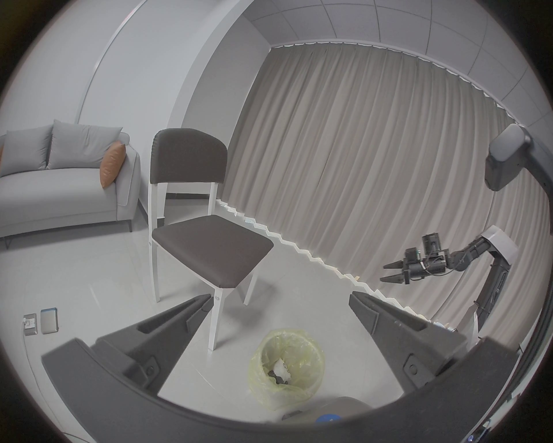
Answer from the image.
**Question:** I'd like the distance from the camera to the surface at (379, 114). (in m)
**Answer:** 1.180m.

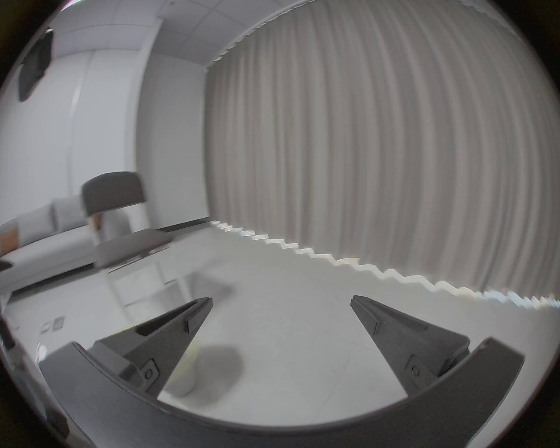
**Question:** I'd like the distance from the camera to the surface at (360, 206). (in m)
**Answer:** 1.056m.

